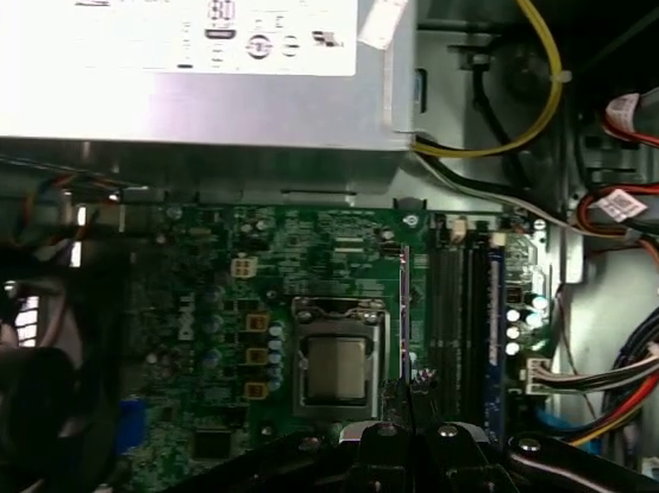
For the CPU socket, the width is 0.050 metres.
